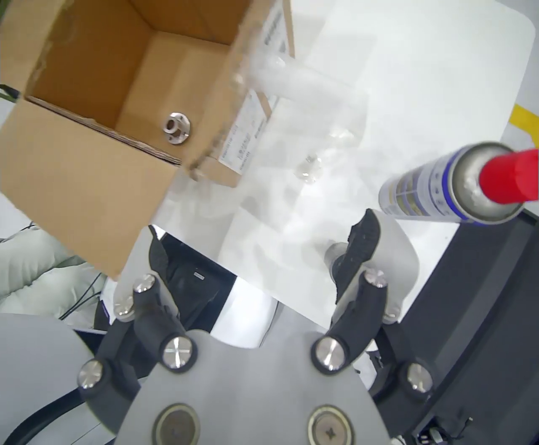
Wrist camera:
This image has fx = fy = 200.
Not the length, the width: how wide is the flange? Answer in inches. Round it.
2 in

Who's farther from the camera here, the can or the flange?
the flange

